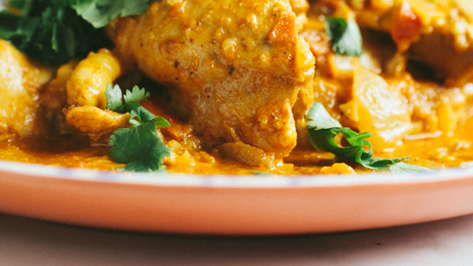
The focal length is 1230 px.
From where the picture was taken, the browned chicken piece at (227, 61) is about 0.444 m away.
